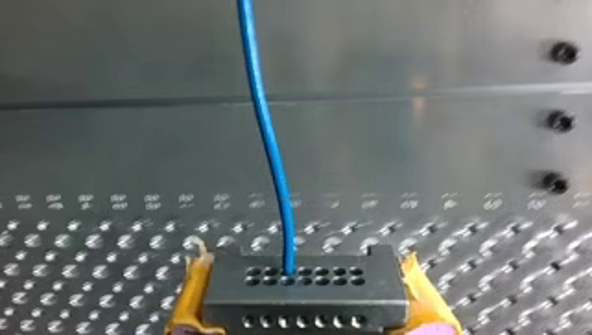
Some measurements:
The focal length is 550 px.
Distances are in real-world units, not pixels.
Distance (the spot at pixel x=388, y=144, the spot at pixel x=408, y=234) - 5 centimeters
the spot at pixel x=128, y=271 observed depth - 33 centimeters
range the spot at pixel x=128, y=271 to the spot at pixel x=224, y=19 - 16 centimeters
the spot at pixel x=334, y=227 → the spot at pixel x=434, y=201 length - 5 centimeters
